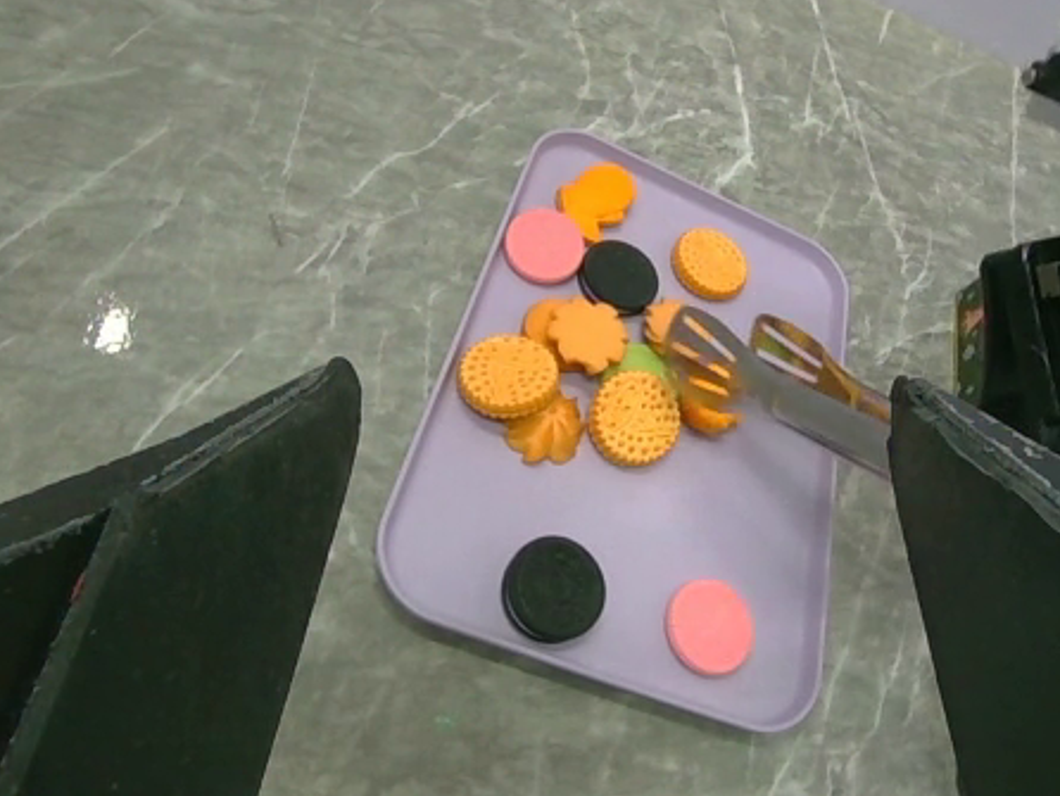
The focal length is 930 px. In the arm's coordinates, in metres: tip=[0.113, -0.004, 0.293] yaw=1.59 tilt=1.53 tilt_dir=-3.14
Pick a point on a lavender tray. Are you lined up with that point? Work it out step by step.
Lavender tray: pixel (445, 514)
Going straight down, the gripper lands at: (319, 727)
Gap right in the picture ~ 0.034 m
Gap up in the picture ~ 0.092 m
Picture right, in the arm's axes = (cos(yaw), sin(yaw)) = (cos(1.59), sin(1.59)) = (-0.019, 1.000)
Picture up, in the arm's axes = (-sin(yaw), cos(yaw)) = (-1.000, -0.019)
Move = gap right * picture right + gap up * picture up = 0.034 * (-0.019, 1.000) + 0.092 * (-1.000, -0.019) = (-0.093, 0.032) m
Target = tip + move = (0.113, -0.004) + (-0.093, 0.032) = (0.020, 0.028) m
Length of the move = sqrt((-0.093)**2 + 0.032**2) = 0.098 m
Lined up (within 0.02 m)? 0.098 >= 0.02, so no
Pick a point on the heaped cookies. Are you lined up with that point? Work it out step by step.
Heaped cookies: pixel (590, 333)
Going straight down, the gripper lands at: (319, 727)
Gap right in the picture ~ 0.088 m
Gap up in the picture ~ 0.191 m
Picture right, in the arm's axes = (cos(yaw), sin(yaw)) = (cos(1.59), sin(1.59)) = (-0.019, 1.000)
Picture up, in the arm's axes = (-sin(yaw), cos(yaw)) = (-1.000, -0.019)
Move = gap right * picture right + gap up * picture up = 0.088 * (-0.019, 1.000) + 0.191 * (-1.000, -0.019) = (-0.193, 0.084) m
Target = tip + move = (0.113, -0.004) + (-0.193, 0.084) = (-0.080, 0.080) m
Length of the move = sqrt((-0.193)**2 + 0.084**2) = 0.210 m
Lined up (within 0.02 m)? 0.210 >= 0.02, so no
